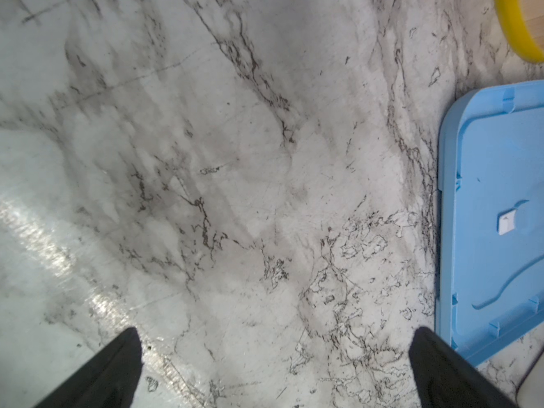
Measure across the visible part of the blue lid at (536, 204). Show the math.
Real size ≈ 25.1 cm
Opposite edges: (534, 326), (539, 81)
Size in pixels = √((539 − 534)² + (326 − 81)²) = 245 px
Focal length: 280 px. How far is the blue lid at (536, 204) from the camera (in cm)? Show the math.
Depth = focal length × real size ÷ size in pixels = 280 × 25.1 ÷ 245 = 28.7 cm
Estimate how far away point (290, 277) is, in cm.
18.7
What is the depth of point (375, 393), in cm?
24.0
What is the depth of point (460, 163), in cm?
23.3
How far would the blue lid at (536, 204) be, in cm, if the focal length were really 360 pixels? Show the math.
Depth = focal length × real size ÷ size in pixels = 360 × 25.1 ÷ 245 = 36.9 cm
